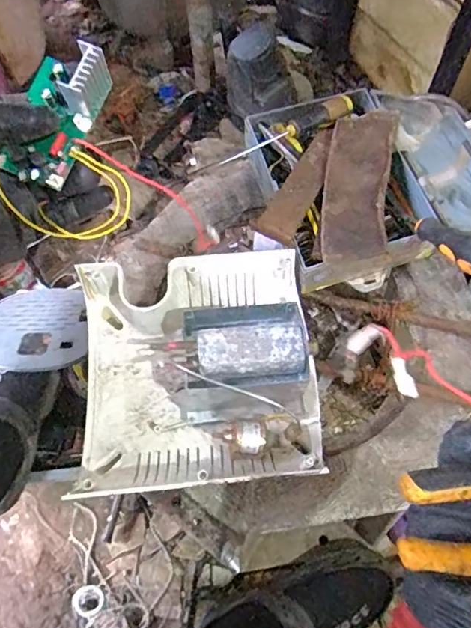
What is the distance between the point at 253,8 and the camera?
1.218 meters

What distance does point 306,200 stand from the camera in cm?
49.8

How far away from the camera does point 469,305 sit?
20.04 inches

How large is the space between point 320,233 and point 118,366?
24.3cm

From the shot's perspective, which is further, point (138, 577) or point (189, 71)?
point (189, 71)

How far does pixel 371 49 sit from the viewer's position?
40.98 inches

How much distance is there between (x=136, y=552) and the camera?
29.76 inches

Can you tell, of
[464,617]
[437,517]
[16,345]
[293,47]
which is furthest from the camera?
[293,47]

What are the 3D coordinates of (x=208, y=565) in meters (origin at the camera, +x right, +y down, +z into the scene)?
(-0.041, 0.383, 0.743)

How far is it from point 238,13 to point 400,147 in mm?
967

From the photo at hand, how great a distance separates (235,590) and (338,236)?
1.787 ft

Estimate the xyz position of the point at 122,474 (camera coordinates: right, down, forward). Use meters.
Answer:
(-0.099, 0.141, 0.429)

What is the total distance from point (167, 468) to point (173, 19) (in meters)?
1.080

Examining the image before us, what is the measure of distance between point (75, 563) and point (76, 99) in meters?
0.692

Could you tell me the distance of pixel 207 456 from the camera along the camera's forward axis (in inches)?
17.44

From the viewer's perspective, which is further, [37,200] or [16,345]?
[16,345]

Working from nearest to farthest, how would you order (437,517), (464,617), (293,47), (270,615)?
(464,617), (437,517), (270,615), (293,47)

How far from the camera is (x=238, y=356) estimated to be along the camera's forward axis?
39.9 cm

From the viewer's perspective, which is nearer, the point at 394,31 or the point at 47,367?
the point at 47,367

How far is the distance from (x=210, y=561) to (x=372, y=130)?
0.648 m

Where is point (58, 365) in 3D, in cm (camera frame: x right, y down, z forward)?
(-25.6, 7.5, 70.7)

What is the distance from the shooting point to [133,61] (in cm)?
118.7

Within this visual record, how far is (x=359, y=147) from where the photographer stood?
1.690 ft
